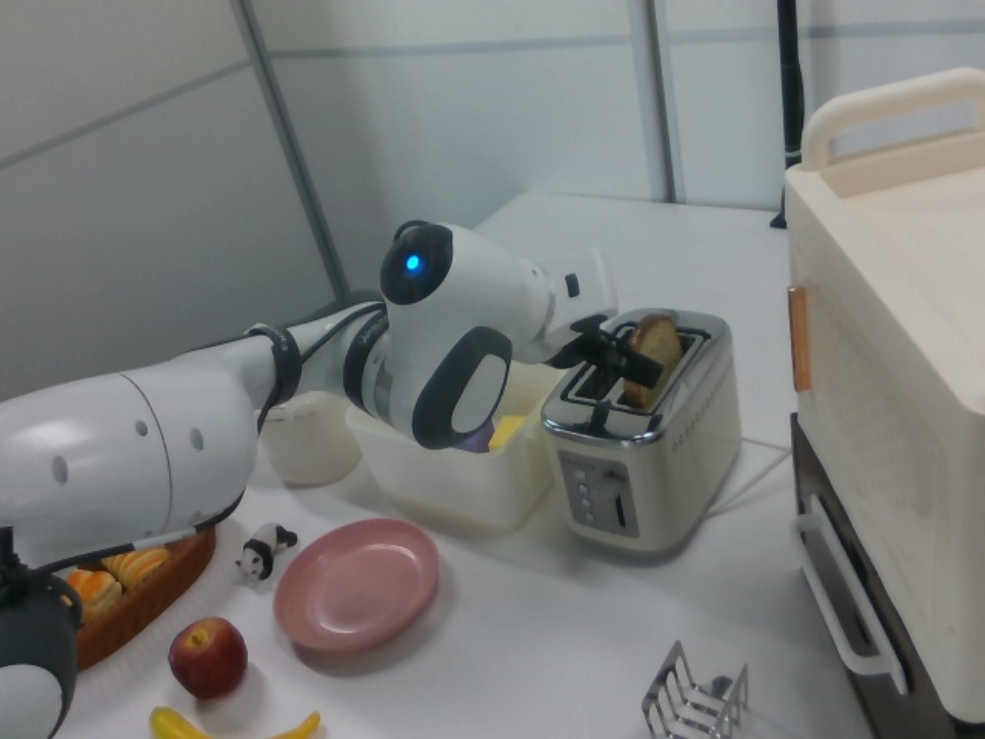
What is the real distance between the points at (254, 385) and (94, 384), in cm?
16.5
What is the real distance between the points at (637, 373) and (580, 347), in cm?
6.7
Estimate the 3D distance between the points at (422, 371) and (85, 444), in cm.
26.7
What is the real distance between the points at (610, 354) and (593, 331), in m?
0.034
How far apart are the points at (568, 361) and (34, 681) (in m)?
0.524
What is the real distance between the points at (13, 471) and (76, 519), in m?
0.045
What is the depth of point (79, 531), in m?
0.549
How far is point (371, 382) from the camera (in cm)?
77.1
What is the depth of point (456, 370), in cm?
73.7
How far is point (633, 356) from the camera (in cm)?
88.0
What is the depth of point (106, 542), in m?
0.572
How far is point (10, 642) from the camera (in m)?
0.487
